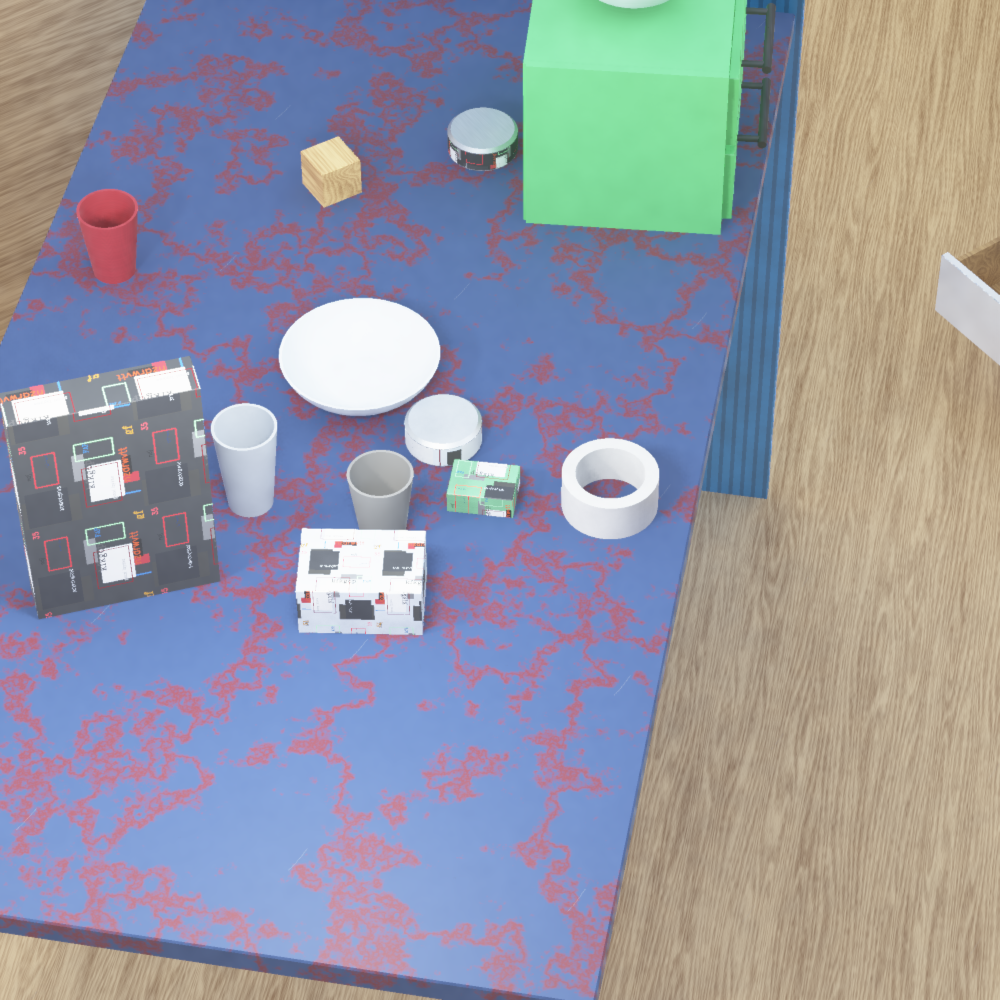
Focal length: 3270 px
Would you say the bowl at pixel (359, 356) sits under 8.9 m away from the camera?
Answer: yes
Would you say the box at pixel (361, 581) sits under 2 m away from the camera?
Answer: no
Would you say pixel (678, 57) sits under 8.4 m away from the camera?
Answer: yes
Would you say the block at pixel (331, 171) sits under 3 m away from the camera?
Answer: no
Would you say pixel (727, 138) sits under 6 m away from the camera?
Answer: yes
